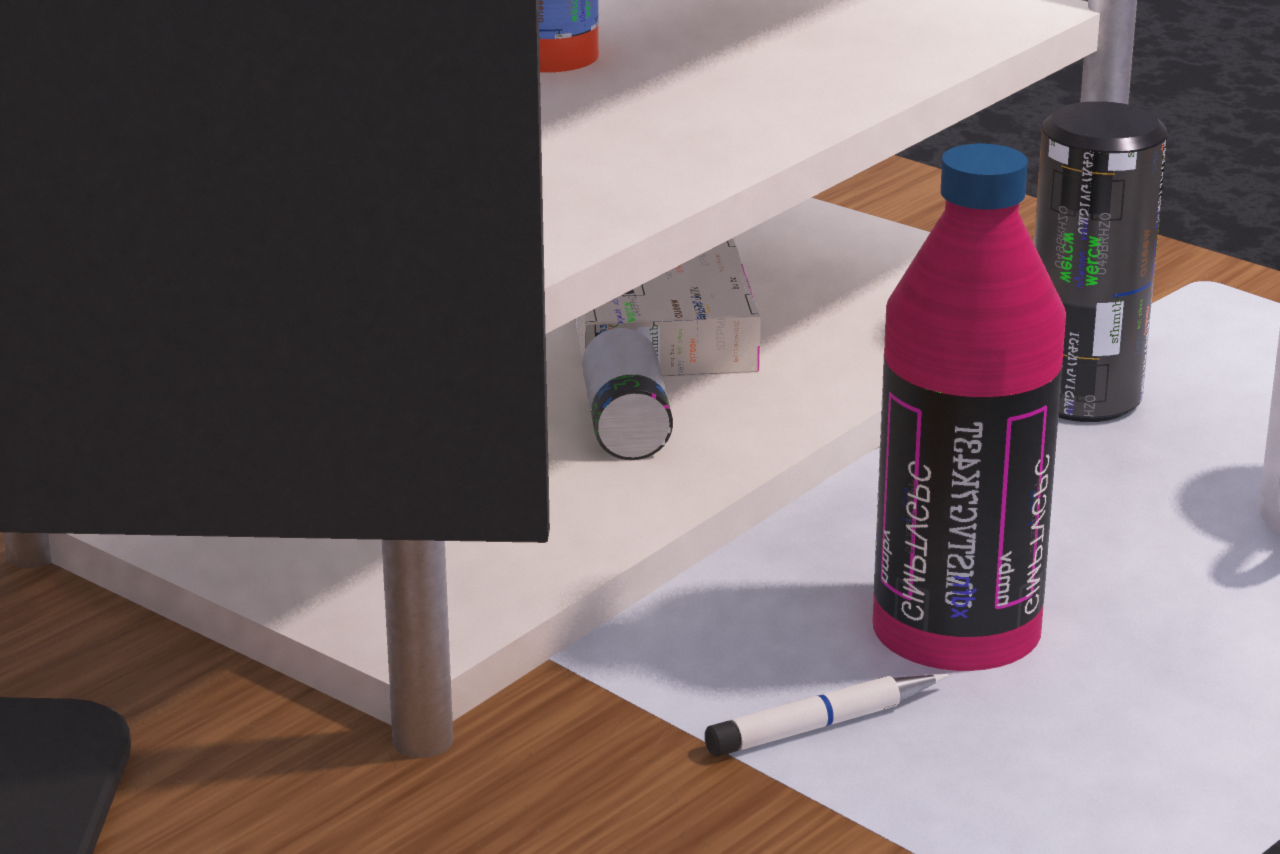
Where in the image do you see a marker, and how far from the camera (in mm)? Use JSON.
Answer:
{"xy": [813, 713], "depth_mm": 958}

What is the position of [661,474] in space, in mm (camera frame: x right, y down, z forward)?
(9, 20, 1102)

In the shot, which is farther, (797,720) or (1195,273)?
(1195,273)

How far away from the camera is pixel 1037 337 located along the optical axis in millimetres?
943

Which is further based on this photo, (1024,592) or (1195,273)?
(1195,273)

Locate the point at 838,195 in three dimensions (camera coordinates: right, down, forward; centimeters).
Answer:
(10.6, -12.3, 141.7)

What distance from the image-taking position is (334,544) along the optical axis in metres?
1.051

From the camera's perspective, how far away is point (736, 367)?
1.184 metres

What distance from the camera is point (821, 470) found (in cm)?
112.8

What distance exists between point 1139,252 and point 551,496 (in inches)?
10.92

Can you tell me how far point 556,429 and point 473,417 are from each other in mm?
330

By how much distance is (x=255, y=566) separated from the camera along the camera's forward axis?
40.79 inches

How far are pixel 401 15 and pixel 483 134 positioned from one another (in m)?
0.042

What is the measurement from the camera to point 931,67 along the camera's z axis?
114.3cm

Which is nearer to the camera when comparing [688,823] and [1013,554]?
[688,823]

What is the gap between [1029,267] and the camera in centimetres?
94.5

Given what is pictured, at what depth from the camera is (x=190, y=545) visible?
41.37 inches

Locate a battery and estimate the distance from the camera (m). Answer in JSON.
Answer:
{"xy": [626, 394], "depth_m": 1.098}

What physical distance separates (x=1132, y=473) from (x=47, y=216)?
0.529 metres
